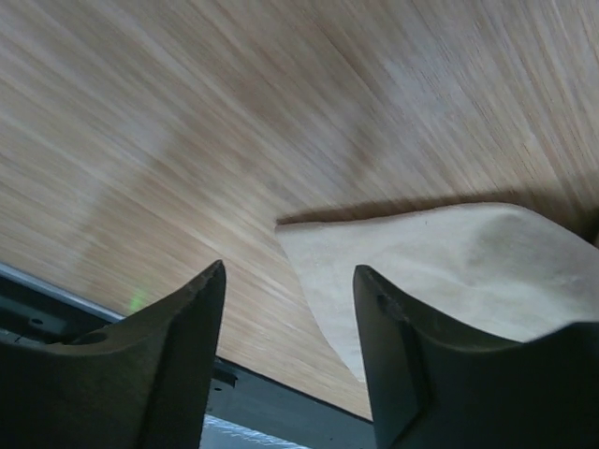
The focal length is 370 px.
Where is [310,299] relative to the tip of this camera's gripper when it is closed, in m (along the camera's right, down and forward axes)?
(0.009, 0.024, 0.065)

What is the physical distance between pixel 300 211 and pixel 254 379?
194 millimetres

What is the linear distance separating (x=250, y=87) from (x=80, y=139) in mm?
72

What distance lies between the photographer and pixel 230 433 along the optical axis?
41.3cm

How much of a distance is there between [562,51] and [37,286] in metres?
0.28

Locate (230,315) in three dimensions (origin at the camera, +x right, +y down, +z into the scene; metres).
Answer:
(-0.044, 0.056, 0.232)

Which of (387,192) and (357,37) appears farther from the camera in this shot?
(387,192)

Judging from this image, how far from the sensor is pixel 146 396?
7.0cm

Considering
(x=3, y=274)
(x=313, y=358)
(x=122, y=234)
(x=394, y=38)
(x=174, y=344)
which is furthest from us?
(x=313, y=358)

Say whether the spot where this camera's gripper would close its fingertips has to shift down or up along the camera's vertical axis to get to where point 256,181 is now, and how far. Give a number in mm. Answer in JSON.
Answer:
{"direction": "up", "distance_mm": 37}

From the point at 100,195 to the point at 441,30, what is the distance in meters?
0.15

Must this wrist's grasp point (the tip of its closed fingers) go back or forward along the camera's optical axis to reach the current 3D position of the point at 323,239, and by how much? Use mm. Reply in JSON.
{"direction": "forward", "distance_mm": 28}

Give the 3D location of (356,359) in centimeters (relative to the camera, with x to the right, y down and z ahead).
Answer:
(4.0, 9.6, 26.4)

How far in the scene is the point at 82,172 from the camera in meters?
0.15

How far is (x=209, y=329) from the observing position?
0.12 meters

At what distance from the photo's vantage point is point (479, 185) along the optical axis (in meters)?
0.15

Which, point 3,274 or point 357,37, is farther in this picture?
point 3,274

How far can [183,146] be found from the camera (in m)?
0.14

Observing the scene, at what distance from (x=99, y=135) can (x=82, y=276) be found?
10.4cm

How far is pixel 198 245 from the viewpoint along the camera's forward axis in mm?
184

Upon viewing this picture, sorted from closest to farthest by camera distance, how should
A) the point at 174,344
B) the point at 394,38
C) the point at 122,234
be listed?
the point at 174,344 → the point at 394,38 → the point at 122,234

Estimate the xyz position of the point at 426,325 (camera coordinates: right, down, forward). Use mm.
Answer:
(29, 23, 84)

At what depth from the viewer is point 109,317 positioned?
240mm

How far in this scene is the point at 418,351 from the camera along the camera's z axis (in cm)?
7.7

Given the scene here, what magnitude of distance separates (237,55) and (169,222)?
0.286 ft

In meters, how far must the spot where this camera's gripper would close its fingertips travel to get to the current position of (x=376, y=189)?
0.05

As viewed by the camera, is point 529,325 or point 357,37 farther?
point 529,325
